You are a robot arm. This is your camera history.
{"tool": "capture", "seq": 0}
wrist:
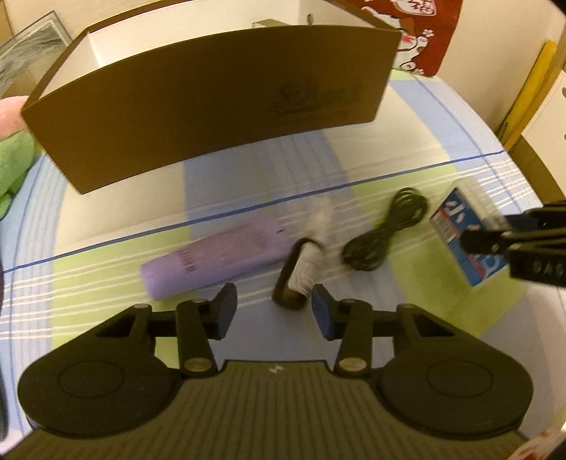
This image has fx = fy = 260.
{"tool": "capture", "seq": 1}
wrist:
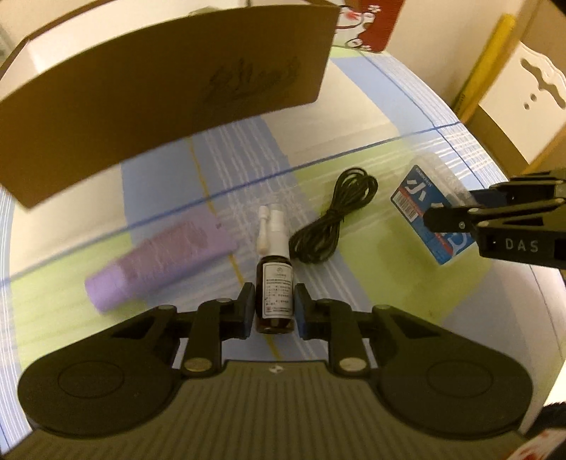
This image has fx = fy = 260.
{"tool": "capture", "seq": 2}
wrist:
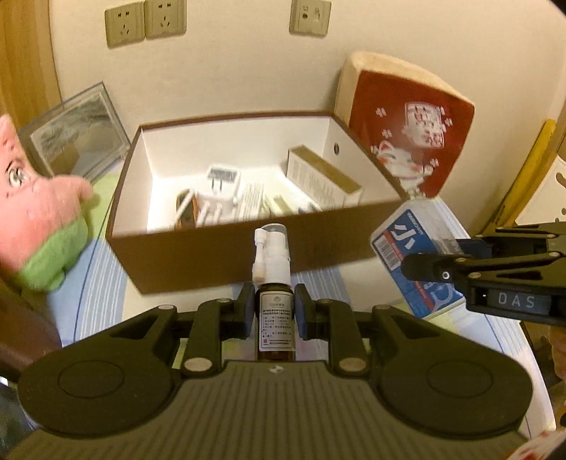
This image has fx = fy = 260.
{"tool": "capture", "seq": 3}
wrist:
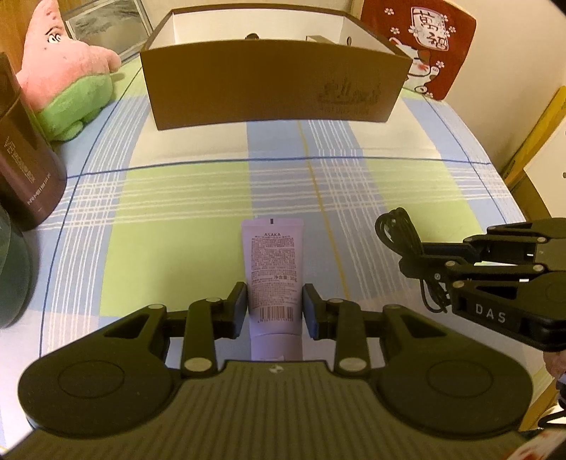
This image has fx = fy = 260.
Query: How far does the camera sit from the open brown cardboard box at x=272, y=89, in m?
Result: 0.292 m or so.
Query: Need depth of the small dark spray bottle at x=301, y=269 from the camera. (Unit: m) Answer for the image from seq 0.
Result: Around 0.176 m.
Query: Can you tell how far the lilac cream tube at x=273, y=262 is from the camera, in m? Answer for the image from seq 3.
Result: It's roughly 0.157 m from the lens.
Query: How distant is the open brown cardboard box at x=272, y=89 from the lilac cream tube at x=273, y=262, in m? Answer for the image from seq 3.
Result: Approximately 0.232 m.
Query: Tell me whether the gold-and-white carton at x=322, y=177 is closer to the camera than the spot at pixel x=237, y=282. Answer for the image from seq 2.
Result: no
